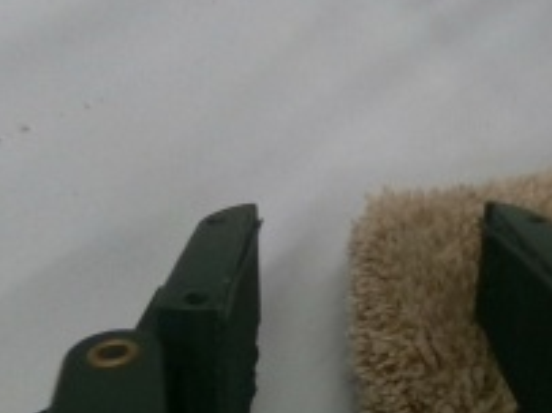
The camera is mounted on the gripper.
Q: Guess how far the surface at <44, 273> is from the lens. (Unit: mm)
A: Maybe 126 mm.
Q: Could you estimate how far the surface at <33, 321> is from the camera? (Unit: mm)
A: Somewhere near 121 mm.
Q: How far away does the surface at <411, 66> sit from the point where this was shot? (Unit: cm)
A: The depth is 16.0 cm.
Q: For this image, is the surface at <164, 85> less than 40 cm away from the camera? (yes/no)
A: Yes
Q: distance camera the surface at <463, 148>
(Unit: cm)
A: Roughly 14.9 cm from the viewpoint.
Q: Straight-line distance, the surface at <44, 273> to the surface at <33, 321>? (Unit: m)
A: Roughly 0.011 m in a straight line.
